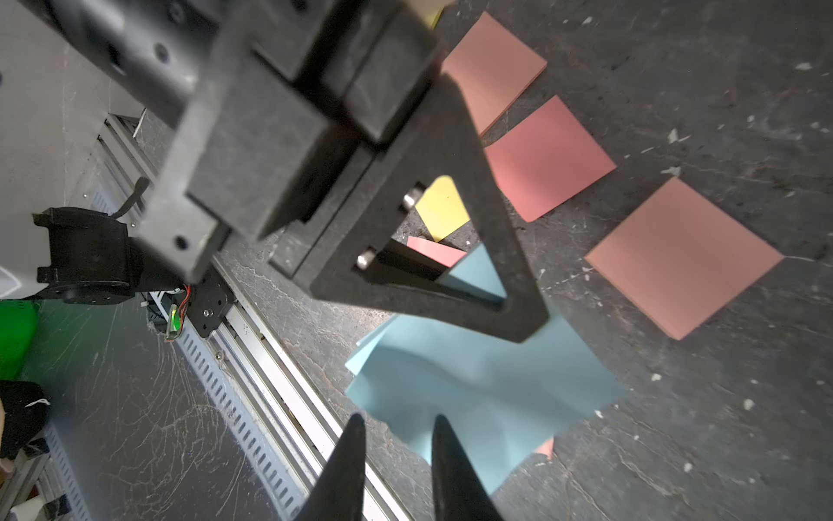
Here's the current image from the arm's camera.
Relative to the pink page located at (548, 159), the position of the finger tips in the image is lower.
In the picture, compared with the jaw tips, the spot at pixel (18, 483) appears lower.
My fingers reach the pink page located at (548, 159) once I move 4.8 inches right, 1.9 inches up and 7.7 inches forward.
